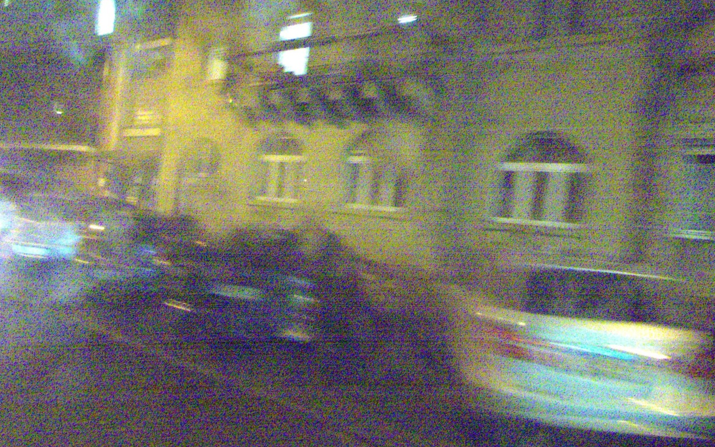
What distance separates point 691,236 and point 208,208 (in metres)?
13.9

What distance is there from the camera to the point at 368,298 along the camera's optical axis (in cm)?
1001

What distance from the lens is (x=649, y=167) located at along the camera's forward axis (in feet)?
27.9

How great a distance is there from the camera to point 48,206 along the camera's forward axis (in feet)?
30.7

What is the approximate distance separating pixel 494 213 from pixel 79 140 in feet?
58.6

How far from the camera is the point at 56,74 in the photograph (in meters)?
21.8

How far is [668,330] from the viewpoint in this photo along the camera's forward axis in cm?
333

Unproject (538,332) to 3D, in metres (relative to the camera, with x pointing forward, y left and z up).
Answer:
(3.32, -1.29, -0.75)

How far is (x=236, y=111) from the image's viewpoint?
558 inches

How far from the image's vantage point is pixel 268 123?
14145mm

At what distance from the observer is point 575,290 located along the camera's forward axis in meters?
3.37

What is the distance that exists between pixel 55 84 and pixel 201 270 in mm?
21046

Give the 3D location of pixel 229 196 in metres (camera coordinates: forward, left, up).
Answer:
(14.88, 3.79, 0.76)

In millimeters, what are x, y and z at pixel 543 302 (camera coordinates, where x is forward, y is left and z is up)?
(3411, -1357, -551)

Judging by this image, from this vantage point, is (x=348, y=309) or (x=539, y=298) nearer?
(x=539, y=298)

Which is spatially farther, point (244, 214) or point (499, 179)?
point (244, 214)

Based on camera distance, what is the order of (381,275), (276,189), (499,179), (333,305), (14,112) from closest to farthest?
(333,305) < (499,179) < (381,275) < (276,189) < (14,112)

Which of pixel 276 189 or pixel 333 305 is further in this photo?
pixel 276 189

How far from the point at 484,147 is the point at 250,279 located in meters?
6.98

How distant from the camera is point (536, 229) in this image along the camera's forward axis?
31.5 ft

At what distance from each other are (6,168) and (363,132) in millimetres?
7574

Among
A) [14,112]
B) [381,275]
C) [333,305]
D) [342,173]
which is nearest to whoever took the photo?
[333,305]

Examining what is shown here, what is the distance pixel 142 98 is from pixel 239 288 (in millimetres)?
16956
